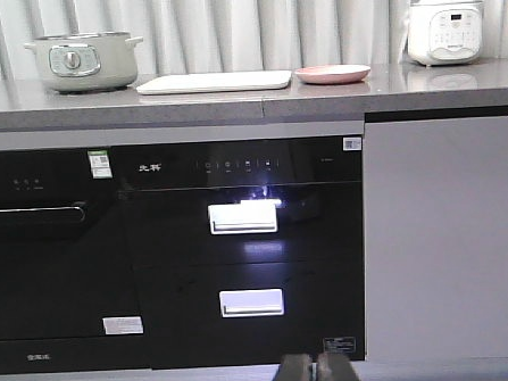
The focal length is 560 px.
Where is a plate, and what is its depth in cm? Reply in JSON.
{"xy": [314, 76], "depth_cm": 139.6}
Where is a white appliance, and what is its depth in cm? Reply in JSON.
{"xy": [446, 29], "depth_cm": 158.4}
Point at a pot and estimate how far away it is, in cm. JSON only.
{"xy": [74, 63], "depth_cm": 139.8}
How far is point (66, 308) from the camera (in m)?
1.487
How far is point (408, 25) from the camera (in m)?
1.768
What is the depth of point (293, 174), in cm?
133.7
